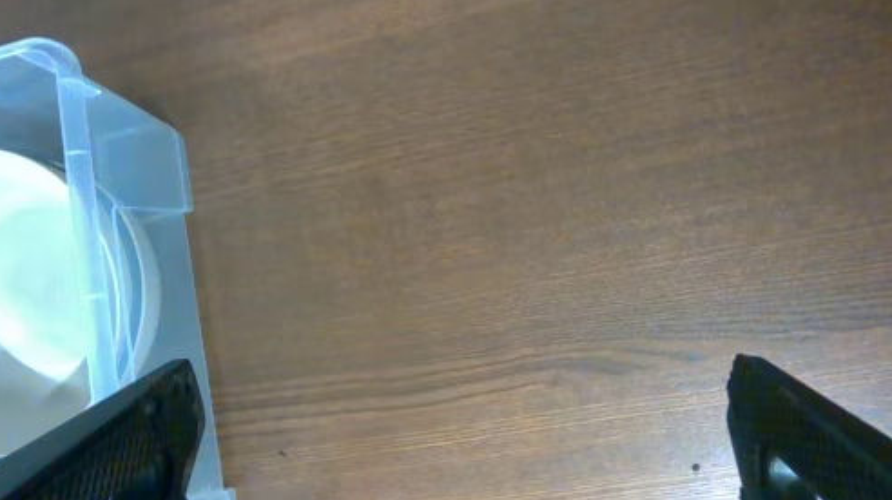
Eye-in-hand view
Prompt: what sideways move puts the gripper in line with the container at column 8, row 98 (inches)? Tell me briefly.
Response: Just about 11.4 inches to the left.

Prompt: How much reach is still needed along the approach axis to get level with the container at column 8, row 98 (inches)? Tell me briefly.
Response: Approx. 11.5 inches.

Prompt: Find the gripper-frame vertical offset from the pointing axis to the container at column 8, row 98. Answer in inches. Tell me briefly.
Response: It's 1.6 inches down.

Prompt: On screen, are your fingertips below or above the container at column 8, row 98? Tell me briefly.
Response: In the shot, the fingertips are below the container at column 8, row 98.

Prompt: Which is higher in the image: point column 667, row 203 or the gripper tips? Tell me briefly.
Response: In the image, point column 667, row 203 appears higher than the gripper tips.

